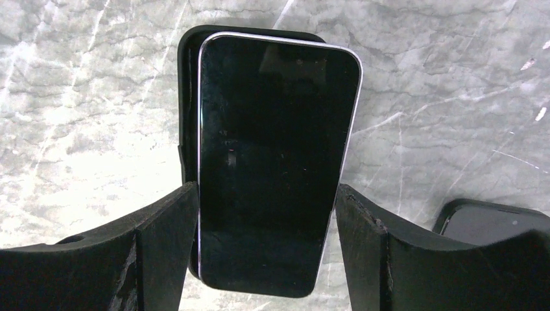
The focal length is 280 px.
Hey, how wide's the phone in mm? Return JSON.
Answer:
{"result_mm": 73}
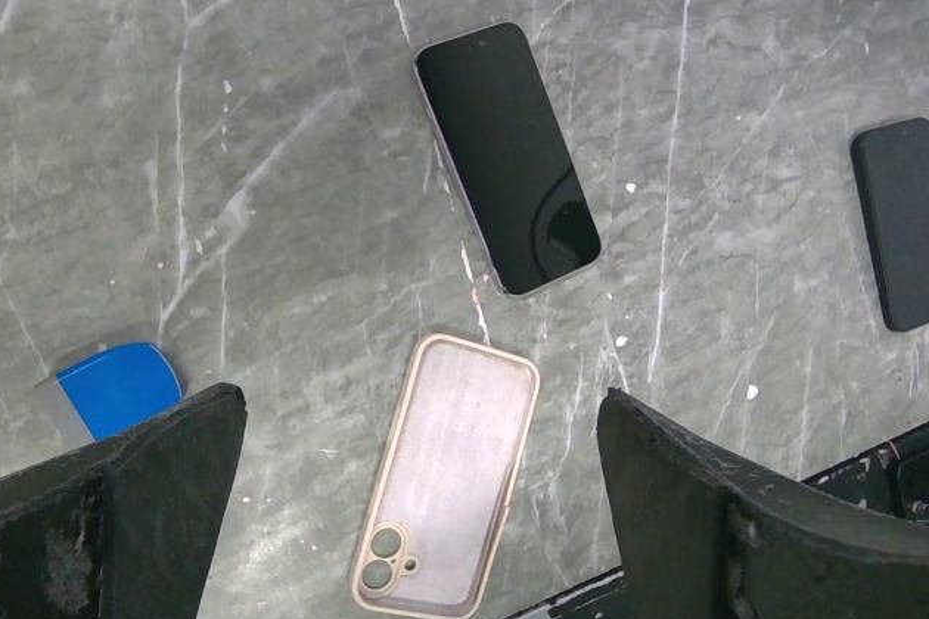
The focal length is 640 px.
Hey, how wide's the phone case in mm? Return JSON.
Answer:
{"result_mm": 79}
